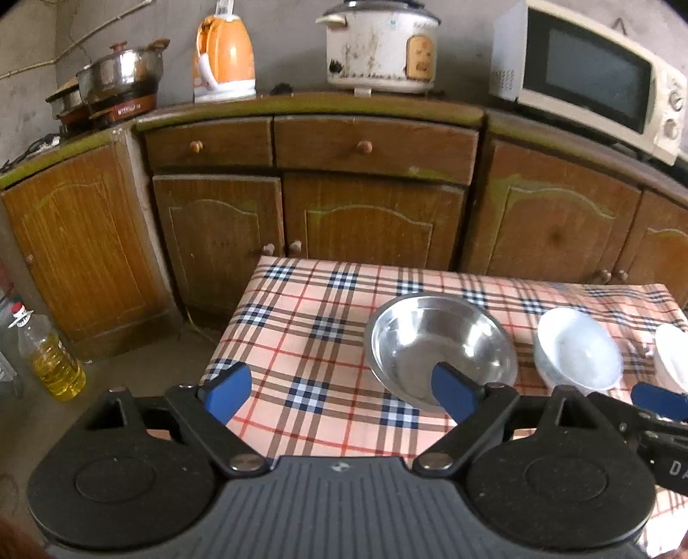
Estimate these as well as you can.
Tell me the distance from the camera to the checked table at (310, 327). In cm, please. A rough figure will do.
roughly 41 cm
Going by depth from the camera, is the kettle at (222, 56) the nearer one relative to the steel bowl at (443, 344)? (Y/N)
N
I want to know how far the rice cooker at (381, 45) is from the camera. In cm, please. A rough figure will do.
roughly 52 cm
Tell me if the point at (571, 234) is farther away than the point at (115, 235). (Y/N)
N
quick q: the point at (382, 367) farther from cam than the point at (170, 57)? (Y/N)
N
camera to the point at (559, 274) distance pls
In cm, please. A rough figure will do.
roughly 59 cm
